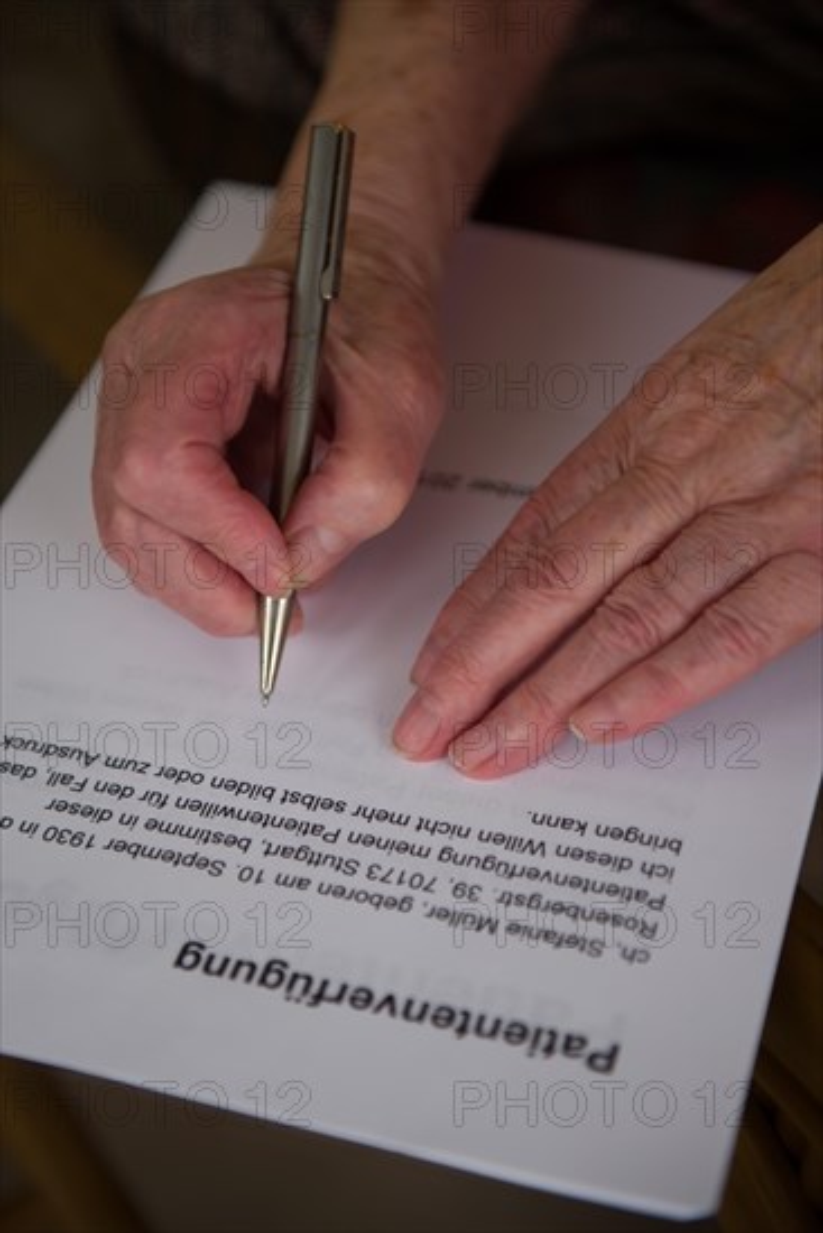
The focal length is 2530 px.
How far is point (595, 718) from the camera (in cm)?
55.1
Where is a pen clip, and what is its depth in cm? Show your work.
Location: (337, 216)
Opposite edges: (328, 299), (346, 128)
Span in pixels = √((346 - 328)² + (299 - 128)²) = 172 px
Actual span ≈ 3.9 cm
Distance from the camera = focal length × actual span / span in pixels = 2530 × 3.9 / 172 = 57.4 cm
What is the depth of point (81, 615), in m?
0.591
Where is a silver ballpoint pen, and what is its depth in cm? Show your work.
Location: (306, 353)
Opposite edges: (265, 698), (333, 124)
Span in pixels = √((333 - 265)² + (698 - 124)²) = 578 px
Actual span ≈ 13.0 cm
Distance from the camera = focal length × actual span / span in pixels = 2530 × 13.0 / 578 = 56.9 cm
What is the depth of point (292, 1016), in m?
0.507
